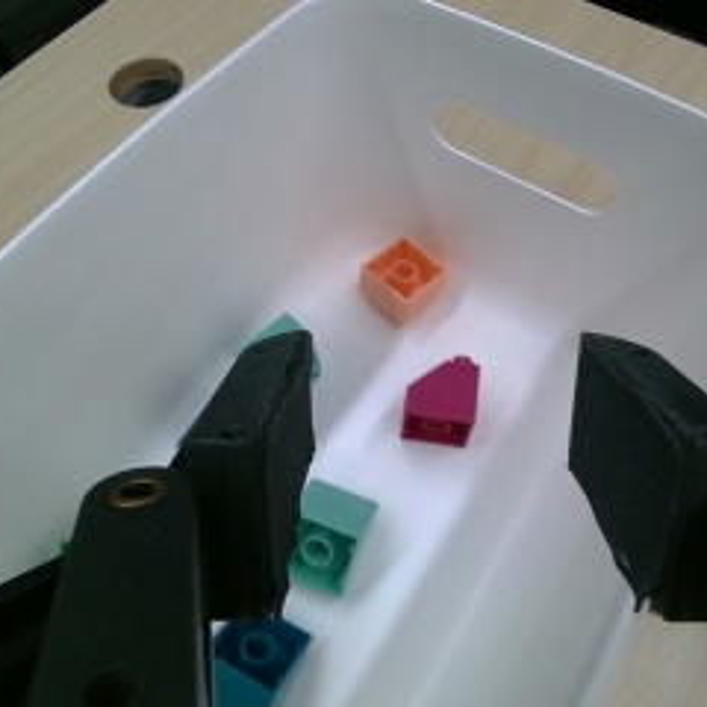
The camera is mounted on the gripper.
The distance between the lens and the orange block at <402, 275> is 33.0 centimeters.
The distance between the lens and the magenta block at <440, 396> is 28.0 centimeters.
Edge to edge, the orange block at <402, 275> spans 3.6 centimeters.
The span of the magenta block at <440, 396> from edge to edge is 3.1 centimeters.
